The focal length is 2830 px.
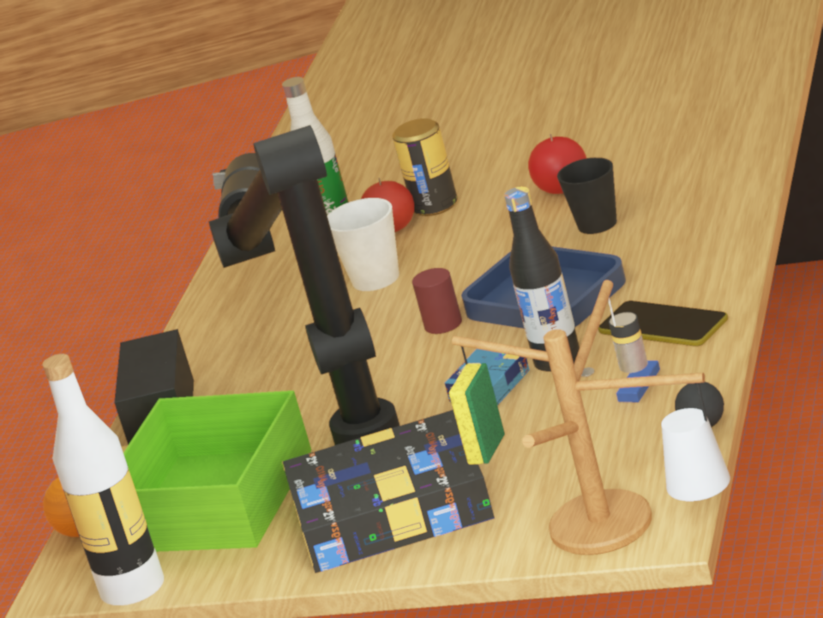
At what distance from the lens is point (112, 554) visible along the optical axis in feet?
10.429

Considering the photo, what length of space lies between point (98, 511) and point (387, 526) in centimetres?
32.2

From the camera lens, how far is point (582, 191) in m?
3.712

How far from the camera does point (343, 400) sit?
3367mm

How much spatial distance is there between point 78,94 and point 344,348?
309.5 centimetres

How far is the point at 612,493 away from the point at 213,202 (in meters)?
2.689

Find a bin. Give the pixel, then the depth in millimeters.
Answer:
(214, 457), 3455 millimeters

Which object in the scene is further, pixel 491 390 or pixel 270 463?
pixel 270 463

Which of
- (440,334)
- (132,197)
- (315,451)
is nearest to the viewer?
(315,451)

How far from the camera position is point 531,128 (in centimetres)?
409.9

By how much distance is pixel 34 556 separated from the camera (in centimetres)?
464.4

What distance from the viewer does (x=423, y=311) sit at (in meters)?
3.598

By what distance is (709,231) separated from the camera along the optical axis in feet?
12.068

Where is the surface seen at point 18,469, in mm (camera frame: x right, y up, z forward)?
(-683, -279, 4922)

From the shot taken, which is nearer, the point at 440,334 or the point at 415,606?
the point at 415,606

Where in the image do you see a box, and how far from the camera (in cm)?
(150, 377), 351.8 cm

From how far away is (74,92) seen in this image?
247.97 inches

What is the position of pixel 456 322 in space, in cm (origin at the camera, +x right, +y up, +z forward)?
(5.7, -1.7, 360.6)

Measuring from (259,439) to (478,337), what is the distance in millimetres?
328
